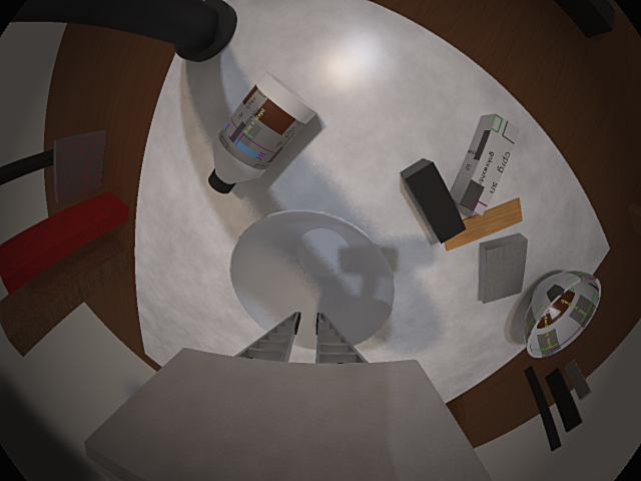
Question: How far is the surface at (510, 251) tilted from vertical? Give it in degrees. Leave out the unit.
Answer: 89

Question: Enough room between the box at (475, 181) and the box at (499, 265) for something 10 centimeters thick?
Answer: No

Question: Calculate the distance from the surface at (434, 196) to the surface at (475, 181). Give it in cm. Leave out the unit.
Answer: 5

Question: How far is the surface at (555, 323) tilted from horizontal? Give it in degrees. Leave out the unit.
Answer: 55

